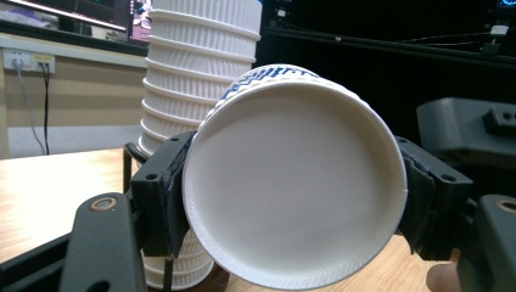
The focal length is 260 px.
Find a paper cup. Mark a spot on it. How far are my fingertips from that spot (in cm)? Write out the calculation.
Where the fingertips would meet: pixel (282, 161), depth ~ 11.2 cm
Paper cup: pixel (295, 184), depth ~ 8.1 cm
Ahead = object depth - fingertip depth = 8.1 - 11.2 = -3.1 cm
Right of the fingertips ~ 0.1 cm
Down from the fingertips ~ 0.5 cm
Distance = sqrt(ahead**2 + right**2 + down**2) = sqrt((-3.1)**2 + 0.1**2 + 0.5**2) = 3.1 cm
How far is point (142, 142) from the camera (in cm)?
19.6
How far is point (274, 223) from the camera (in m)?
0.083
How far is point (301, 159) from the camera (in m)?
0.080
